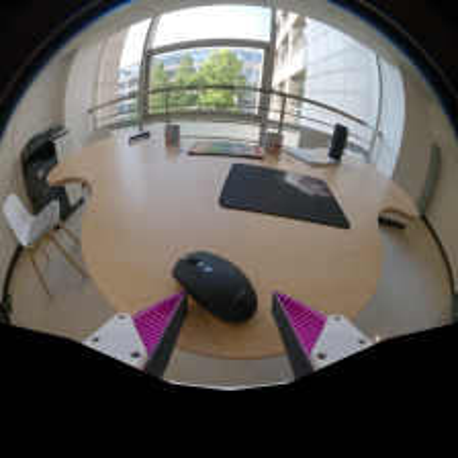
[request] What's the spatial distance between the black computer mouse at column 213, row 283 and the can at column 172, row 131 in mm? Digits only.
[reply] 714
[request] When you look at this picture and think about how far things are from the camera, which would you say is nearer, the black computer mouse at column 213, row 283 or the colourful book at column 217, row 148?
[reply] black computer mouse
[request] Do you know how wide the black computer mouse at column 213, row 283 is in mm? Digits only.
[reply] 56
